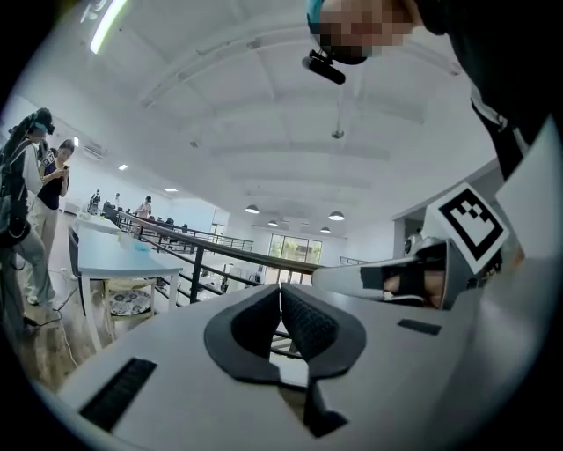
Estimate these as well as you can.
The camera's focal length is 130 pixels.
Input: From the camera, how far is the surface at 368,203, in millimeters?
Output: Around 4470 mm
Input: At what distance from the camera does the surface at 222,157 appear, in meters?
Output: Around 3.948 m
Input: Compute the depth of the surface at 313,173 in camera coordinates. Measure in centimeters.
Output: Around 417.7 cm
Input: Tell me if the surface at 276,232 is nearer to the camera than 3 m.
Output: No
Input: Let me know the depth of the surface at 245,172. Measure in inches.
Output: Around 183.9 in
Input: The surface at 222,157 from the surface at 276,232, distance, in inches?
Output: Around 185.5 in
